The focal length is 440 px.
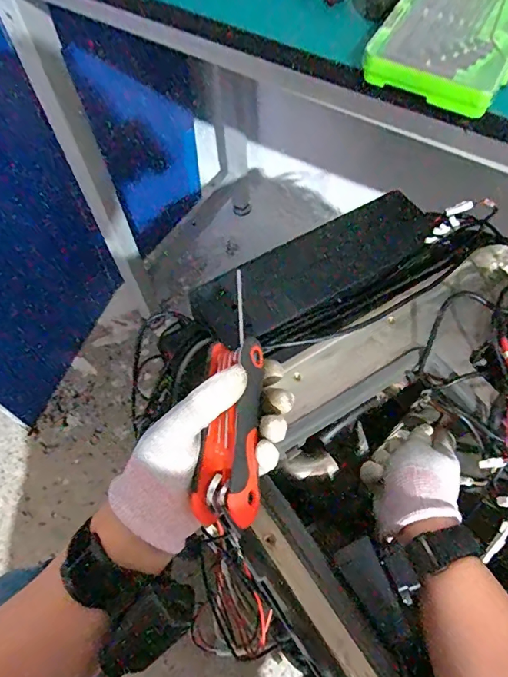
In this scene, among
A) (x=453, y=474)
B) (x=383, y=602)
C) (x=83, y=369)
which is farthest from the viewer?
(x=83, y=369)

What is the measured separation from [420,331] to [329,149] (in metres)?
0.907

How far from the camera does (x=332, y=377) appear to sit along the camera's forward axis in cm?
39.0

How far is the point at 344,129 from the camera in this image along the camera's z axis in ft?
3.800

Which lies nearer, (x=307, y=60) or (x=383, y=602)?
(x=383, y=602)

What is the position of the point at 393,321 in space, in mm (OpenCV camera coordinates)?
(136, -13, 425)

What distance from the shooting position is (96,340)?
1107 mm

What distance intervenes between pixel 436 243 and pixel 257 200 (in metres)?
0.915

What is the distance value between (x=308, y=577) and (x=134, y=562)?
125mm

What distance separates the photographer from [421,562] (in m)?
0.278

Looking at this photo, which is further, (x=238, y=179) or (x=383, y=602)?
(x=238, y=179)

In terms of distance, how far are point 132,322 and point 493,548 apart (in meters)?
0.951

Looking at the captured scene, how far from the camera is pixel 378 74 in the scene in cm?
34.5

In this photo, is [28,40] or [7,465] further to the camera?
[7,465]

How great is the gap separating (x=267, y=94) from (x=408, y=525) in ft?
3.508

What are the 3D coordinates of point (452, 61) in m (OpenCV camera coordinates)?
(0.146, -0.195, 0.347)

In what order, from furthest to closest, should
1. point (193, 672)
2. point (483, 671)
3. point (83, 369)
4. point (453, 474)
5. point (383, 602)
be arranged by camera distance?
point (83, 369)
point (193, 672)
point (453, 474)
point (383, 602)
point (483, 671)

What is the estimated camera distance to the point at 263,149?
1237 millimetres

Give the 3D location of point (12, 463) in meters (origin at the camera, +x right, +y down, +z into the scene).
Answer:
(-0.510, 0.277, 0.965)

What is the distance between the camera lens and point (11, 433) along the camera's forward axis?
1.001 m

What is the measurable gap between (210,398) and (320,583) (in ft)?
0.526

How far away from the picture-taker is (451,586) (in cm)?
26.1

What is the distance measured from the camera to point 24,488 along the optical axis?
3.064 feet
